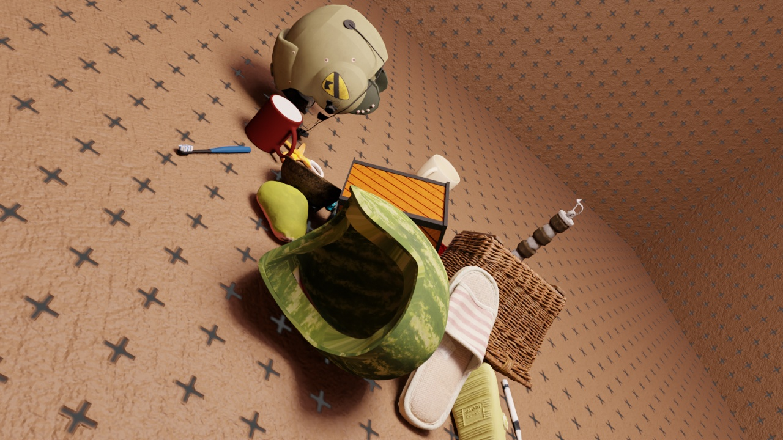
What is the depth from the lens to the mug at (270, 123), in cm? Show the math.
Edge pixels: (295, 106), (259, 149)
Actual span across the view: about 10.4 cm
Span in pixels = sqrt((295 - 259)^2 + (149 - 106)^2) = 56 px
Focal length: about 560 px
Distance from the camera = focal length * actual span / span in pixels = 560 * 10.4 / 56 = 104.0 cm
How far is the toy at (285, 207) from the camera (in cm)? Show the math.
Edge pixels: (282, 182), (283, 241)
Actual span across the view: about 9.5 cm
Span in pixels = sqrt((283 - 282)^2 + (241 - 182)^2) = 59 px
Distance from the camera = focal length * actual span / span in pixels = 560 * 9.5 / 59 = 90.2 cm
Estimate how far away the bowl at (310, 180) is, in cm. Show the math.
Edge pixels: (282, 163), (337, 200)
Actual span across the view: about 11.8 cm
Span in pixels = sqrt((337 - 282)^2 + (200 - 163)^2) = 66 px
Distance from the camera = focal length * actual span / span in pixels = 560 * 11.8 / 66 = 100.1 cm
